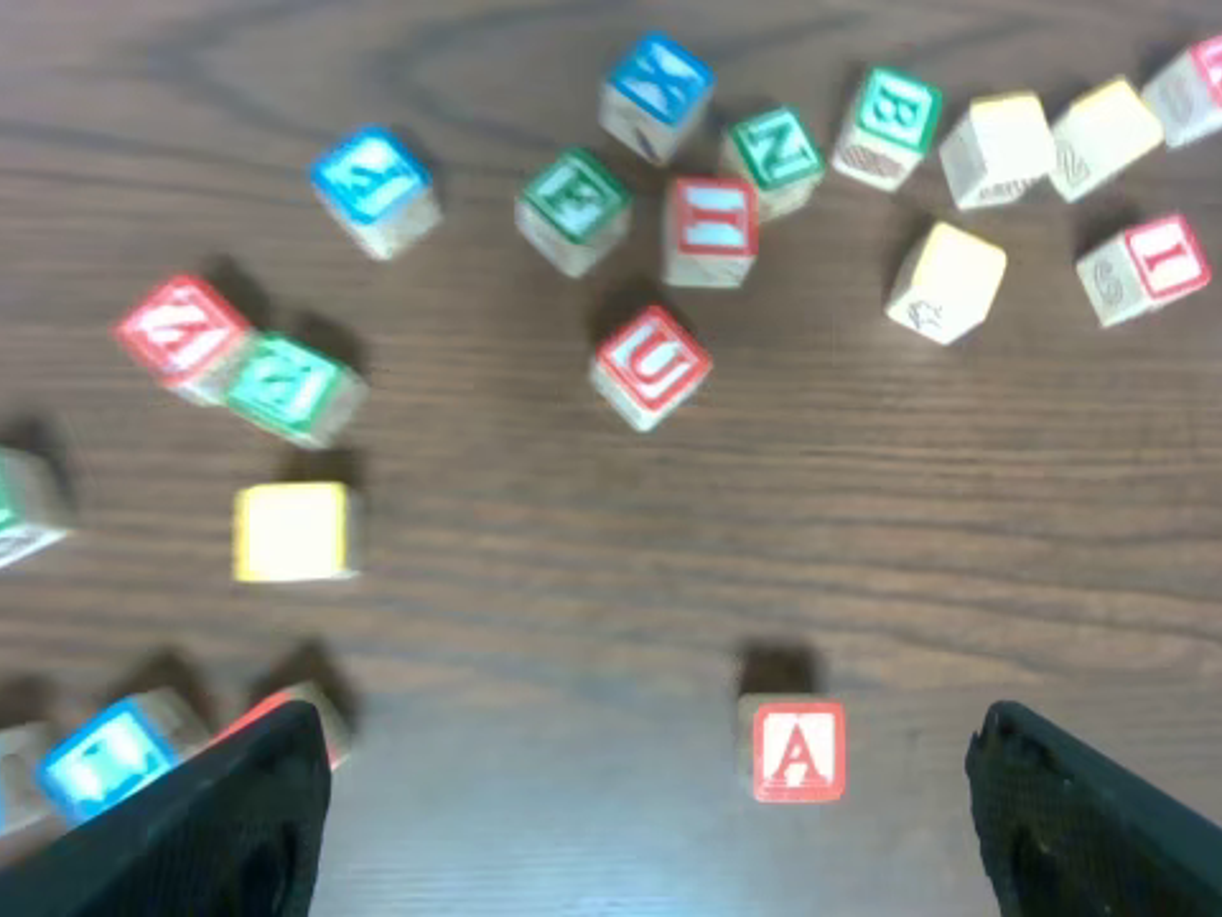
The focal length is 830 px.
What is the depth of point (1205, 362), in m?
0.344
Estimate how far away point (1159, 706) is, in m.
0.318
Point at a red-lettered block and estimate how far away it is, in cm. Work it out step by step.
Pixel: (182, 332)
Opposite edges: (146, 298), (230, 376)
Apparent size = √((230 − 146)² + (376 − 298)²) = 115 px
Actual size ≈ 3.6 cm
Depth = focal length × actual size / apparent size = 830 × 3.6 / 115 = 26.0 cm
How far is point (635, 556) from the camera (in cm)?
30.7
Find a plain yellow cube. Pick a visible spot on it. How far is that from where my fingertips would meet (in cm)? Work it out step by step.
Where the fingertips would meet: at (634, 751), depth ≈ 9.5 cm
Plain yellow cube: at (294, 536), depth ≈ 26.6 cm
Ahead = object depth − fingertip depth = 26.6 − 9.5 = 17.1 cm
Right of the fingertips ≈ -11.2 cm
Down from the fingertips ≈ -0.9 cm
Total distance = √(ahead² + right² + down²) = √(17.1² + (-11.2)² + (-0.9)²) = 20.5 cm
